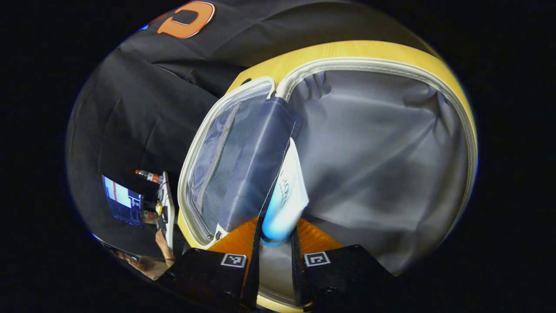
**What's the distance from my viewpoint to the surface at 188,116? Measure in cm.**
approx. 64.4 cm

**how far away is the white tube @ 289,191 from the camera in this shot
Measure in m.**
approx. 0.094 m

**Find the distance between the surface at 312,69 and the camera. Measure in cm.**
approx. 12.4 cm

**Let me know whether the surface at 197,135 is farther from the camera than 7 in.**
yes

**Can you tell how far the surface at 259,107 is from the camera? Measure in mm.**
approx. 187 mm

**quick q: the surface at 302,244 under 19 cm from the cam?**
yes

